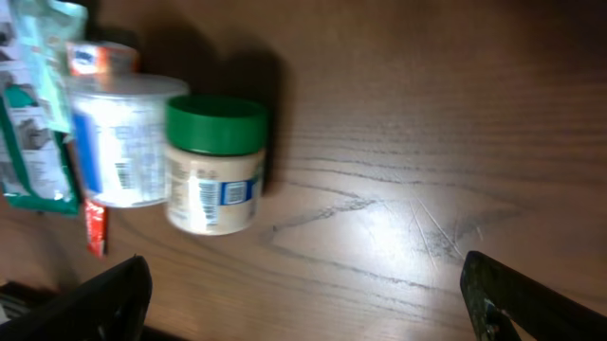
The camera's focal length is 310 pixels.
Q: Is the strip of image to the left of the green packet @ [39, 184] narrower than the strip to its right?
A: Yes
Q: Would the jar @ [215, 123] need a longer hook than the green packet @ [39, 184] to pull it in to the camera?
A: No
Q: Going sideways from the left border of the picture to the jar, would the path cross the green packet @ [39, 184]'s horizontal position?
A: Yes
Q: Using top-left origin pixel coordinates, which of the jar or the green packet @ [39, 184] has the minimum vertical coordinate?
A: The jar
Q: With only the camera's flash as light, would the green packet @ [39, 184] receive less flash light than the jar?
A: Yes
